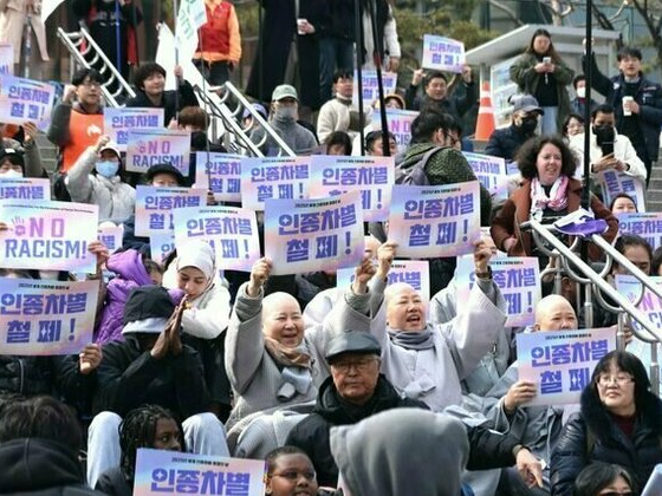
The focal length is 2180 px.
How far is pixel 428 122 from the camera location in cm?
1372

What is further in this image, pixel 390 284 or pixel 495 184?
pixel 495 184

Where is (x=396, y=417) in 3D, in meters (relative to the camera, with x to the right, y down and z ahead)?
(0.16, 0.41, 5.23)

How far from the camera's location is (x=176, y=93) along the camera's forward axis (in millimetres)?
18428

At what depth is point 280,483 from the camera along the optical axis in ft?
30.1

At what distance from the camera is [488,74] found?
2718cm

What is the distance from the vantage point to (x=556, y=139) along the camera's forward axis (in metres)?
13.5

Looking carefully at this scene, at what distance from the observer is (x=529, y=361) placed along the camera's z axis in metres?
10.6

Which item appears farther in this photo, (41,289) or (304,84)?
(304,84)

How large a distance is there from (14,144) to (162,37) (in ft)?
14.2

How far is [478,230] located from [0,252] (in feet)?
8.45

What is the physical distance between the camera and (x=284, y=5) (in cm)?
2091

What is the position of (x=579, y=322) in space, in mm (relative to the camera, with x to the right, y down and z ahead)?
(1393, 420, 12196)

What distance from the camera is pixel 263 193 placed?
13.7 m

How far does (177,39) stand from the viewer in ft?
54.0

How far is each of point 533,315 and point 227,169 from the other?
391cm

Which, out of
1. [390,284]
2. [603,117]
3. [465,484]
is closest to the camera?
[465,484]

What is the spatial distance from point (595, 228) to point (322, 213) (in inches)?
58.4

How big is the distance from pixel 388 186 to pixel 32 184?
2451 millimetres

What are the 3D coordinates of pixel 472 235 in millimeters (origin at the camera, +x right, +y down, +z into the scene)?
(740, -65, 11411)

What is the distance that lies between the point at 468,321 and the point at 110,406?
1.94 metres

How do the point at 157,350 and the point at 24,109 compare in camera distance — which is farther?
the point at 24,109

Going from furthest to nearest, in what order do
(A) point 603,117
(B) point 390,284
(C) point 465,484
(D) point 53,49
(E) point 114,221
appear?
(D) point 53,49 → (A) point 603,117 → (E) point 114,221 → (B) point 390,284 → (C) point 465,484
